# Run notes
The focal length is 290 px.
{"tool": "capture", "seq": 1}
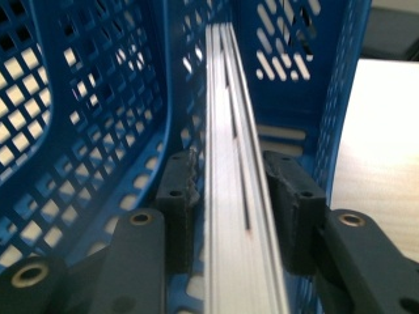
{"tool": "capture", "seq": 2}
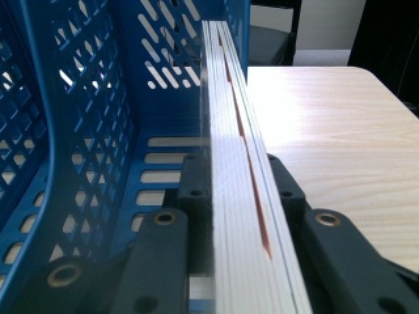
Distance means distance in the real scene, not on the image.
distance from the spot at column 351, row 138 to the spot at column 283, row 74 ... 0.15 m
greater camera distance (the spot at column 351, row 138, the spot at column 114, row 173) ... the spot at column 351, row 138
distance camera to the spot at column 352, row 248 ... 0.06 m
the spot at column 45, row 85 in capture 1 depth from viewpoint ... 0.26 m
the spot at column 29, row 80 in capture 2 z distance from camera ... 0.24 m
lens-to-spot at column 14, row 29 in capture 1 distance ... 0.22 m
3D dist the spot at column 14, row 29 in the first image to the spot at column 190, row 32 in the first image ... 0.17 m
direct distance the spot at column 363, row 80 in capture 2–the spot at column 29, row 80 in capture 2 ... 0.40 m
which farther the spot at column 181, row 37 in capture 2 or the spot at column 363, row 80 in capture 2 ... the spot at column 363, row 80 in capture 2
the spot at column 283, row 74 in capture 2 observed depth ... 0.40 m
